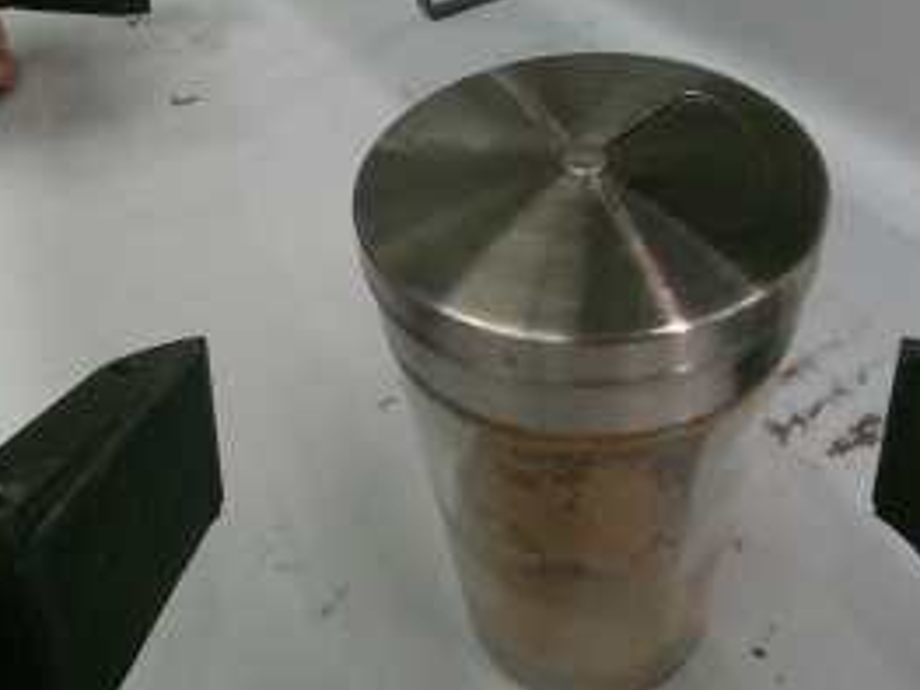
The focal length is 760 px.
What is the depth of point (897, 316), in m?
0.191
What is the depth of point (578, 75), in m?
0.094
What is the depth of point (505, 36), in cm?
32.0
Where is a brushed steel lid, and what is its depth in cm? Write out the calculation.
Position in the image: (592, 194)
Opposite edges: (362, 243), (816, 243)
Span in the image = 816 − 362 = 454 px
Actual span ≈ 4.3 cm
Distance = focal length × actual span / span in the image = 760 × 4.3 / 454 = 7.2 cm
